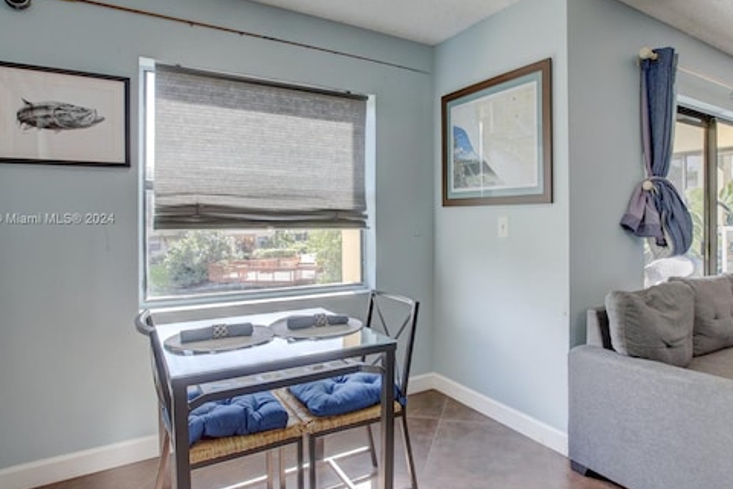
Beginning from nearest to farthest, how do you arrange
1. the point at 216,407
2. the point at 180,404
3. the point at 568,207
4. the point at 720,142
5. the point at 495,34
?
the point at 180,404 < the point at 216,407 < the point at 568,207 < the point at 495,34 < the point at 720,142

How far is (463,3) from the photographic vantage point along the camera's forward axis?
8.24 feet

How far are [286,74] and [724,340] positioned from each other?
298 cm

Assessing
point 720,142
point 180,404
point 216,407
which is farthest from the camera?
point 720,142

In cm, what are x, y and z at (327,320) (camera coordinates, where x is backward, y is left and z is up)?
(-198, 16, -32)

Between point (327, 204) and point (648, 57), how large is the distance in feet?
6.78

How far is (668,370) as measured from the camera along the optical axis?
5.86 ft

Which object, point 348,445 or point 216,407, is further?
point 348,445

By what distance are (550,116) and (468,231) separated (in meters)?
0.93

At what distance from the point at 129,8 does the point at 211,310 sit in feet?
5.20

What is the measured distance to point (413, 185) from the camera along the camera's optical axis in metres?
3.17

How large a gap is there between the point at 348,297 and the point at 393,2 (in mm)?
1782

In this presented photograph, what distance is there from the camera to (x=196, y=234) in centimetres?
263

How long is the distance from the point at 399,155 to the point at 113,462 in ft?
7.61

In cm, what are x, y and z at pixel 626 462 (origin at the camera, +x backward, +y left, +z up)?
(-191, -112, -93)

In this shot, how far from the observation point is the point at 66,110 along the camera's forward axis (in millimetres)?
2234

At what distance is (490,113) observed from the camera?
2.70 metres

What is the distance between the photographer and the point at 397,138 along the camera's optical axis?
3096mm

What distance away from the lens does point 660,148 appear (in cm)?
247

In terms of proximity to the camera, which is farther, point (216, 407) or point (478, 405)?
point (478, 405)

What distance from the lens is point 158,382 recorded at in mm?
1684

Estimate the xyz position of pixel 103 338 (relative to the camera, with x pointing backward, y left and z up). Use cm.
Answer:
(-237, 126, -45)
